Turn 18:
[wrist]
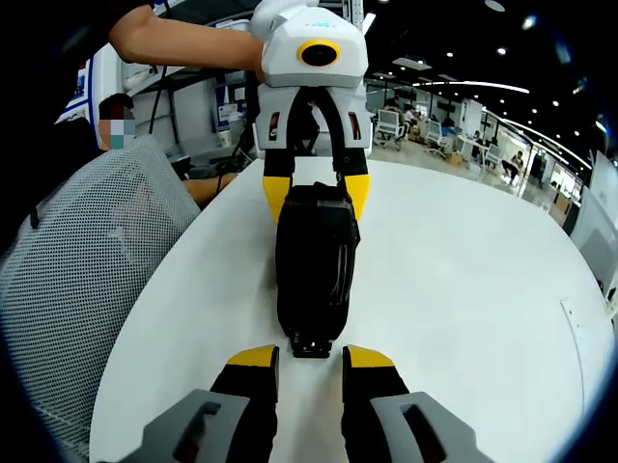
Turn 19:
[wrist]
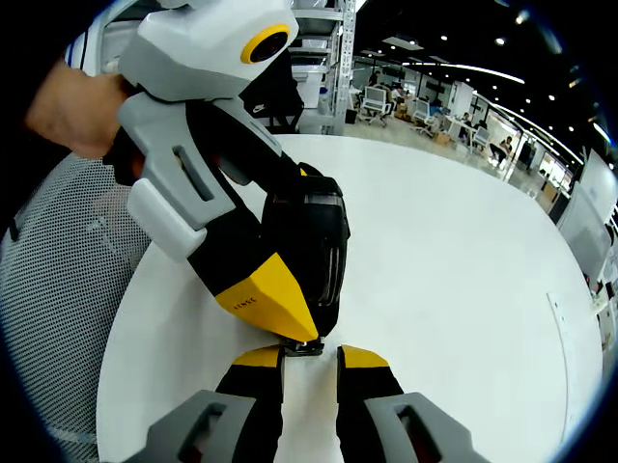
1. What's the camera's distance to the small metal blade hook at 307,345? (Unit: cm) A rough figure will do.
about 12 centimetres
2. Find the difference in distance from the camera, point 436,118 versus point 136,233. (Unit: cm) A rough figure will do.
about 307 centimetres
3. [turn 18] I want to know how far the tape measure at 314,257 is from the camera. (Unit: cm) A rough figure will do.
about 11 centimetres
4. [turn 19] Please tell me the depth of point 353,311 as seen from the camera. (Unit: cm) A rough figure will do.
about 15 centimetres
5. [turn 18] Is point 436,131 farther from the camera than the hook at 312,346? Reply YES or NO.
YES
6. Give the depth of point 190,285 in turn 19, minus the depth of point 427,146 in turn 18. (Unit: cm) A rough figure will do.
-363 centimetres
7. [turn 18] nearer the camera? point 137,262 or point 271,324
point 271,324
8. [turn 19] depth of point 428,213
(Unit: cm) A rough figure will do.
about 25 centimetres
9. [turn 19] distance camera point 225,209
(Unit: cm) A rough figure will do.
about 7 centimetres
